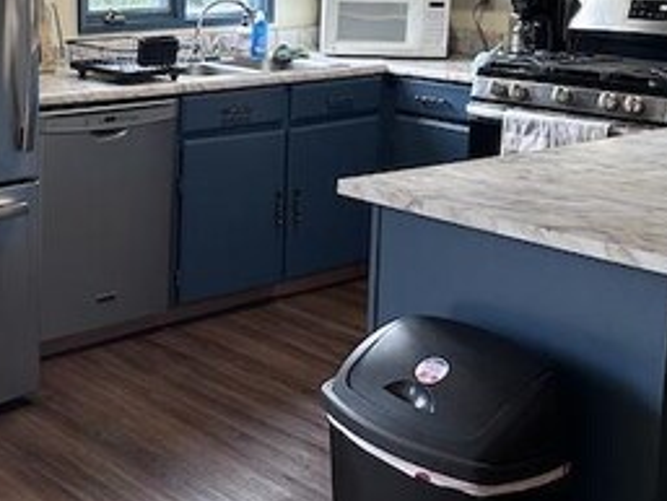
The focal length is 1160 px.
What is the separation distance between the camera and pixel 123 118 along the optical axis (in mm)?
3725

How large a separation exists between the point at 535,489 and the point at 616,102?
7.27 feet

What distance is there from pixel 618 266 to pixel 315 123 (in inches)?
97.9

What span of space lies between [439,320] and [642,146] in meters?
0.99

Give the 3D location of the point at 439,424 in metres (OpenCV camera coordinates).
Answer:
(0.16, 0.27, 1.93)

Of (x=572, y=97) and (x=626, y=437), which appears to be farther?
(x=572, y=97)

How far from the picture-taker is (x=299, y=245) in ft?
14.6

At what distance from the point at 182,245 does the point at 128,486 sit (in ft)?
4.01

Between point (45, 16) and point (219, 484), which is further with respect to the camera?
point (45, 16)

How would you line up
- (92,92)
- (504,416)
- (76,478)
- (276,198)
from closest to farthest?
(504,416) < (76,478) < (92,92) < (276,198)

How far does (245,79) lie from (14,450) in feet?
5.30

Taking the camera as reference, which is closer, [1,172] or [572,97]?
[1,172]

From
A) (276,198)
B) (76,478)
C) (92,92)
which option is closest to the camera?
(76,478)

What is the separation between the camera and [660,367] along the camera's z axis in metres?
2.01

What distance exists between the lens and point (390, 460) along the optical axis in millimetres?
1967

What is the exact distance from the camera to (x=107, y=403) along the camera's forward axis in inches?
136

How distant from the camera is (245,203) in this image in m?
4.21

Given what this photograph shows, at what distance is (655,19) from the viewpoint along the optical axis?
445cm

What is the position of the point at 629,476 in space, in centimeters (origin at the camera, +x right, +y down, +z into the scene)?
(49, 38, 209)

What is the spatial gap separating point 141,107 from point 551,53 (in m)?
1.69

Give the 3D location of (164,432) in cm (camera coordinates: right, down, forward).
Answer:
(-48, 51, 330)

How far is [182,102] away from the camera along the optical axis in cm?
392

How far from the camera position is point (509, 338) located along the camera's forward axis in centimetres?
218
